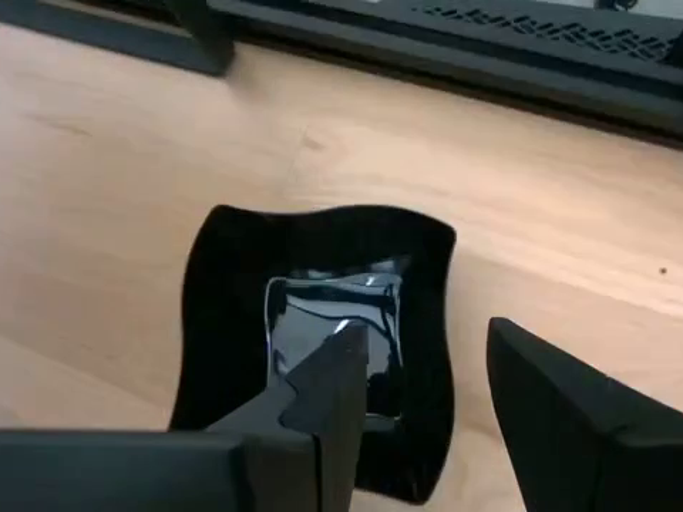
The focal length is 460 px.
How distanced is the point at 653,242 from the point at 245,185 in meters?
0.167

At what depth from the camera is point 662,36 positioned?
171 millimetres

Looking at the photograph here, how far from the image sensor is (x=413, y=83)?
20.0cm

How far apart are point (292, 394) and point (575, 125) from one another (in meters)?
0.170

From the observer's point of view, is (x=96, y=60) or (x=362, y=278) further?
(x=96, y=60)

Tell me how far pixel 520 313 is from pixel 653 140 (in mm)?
90

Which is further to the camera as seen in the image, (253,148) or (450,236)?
(253,148)

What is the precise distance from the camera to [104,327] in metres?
0.202

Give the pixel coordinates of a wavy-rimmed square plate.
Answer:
(249,285)

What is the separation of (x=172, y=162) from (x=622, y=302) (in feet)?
0.644

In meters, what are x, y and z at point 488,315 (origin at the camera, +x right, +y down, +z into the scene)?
(0.056, 0.022, 0.172)

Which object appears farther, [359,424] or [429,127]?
[429,127]

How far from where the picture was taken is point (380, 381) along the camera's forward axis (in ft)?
0.539

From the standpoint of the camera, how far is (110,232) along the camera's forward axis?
0.696 ft

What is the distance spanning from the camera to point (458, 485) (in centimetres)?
16.0

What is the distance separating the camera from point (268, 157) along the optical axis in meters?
0.206

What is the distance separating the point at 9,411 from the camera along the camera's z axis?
0.201 m

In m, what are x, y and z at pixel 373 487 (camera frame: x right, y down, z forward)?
(0.012, 0.082, 0.161)
